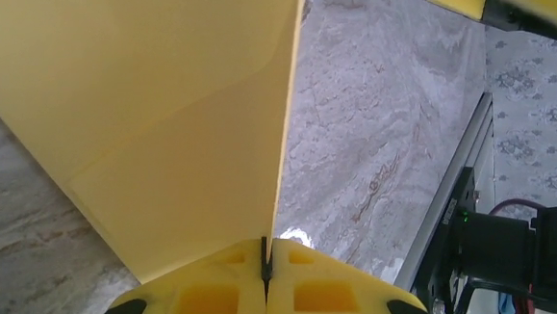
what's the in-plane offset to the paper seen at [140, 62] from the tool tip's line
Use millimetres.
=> 33 millimetres left / 42 millimetres up
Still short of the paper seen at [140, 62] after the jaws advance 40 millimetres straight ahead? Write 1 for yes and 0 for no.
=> 0
